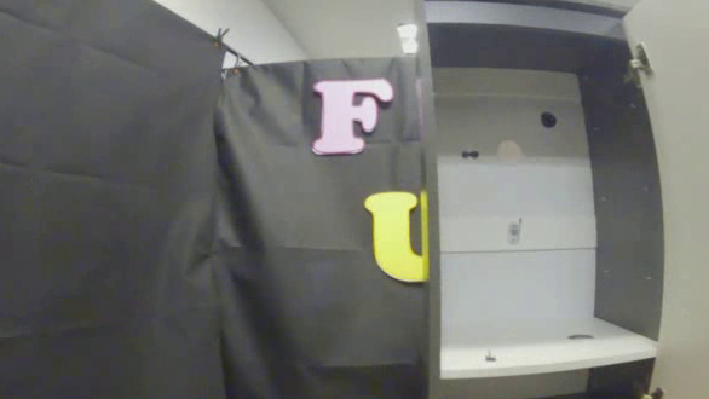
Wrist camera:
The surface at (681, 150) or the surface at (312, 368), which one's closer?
Closer: the surface at (681, 150)

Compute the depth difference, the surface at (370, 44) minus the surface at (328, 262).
It's 2.405 m farther away.

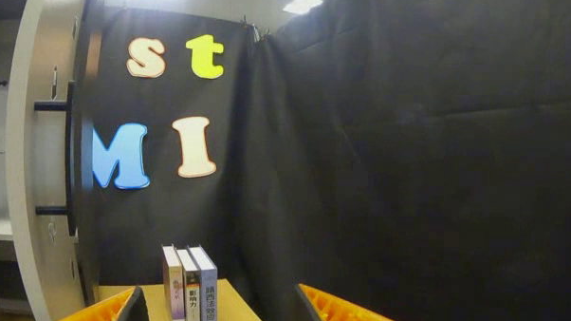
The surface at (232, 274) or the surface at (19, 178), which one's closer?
Closer: the surface at (19, 178)

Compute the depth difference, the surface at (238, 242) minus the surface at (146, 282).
It's 0.224 m farther away.

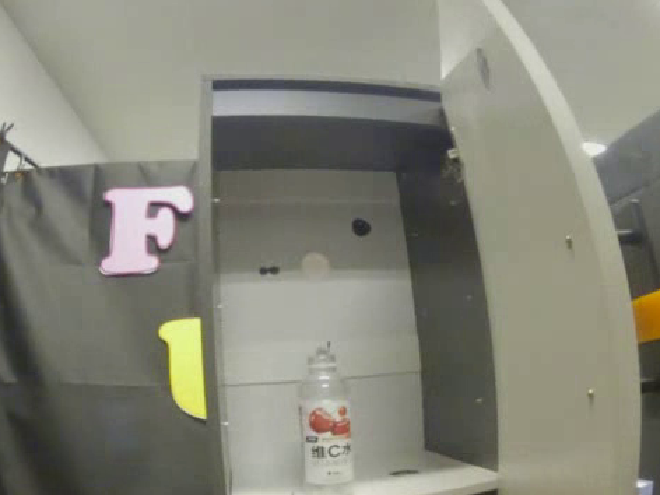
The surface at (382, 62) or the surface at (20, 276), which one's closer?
Closer: the surface at (20, 276)

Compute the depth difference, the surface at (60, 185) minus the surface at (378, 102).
It's 0.639 m farther away.

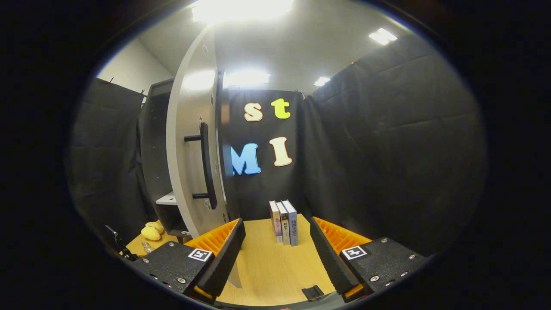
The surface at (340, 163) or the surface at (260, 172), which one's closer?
Closer: the surface at (340, 163)

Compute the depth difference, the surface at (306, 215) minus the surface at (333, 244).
It's 1.157 m farther away.

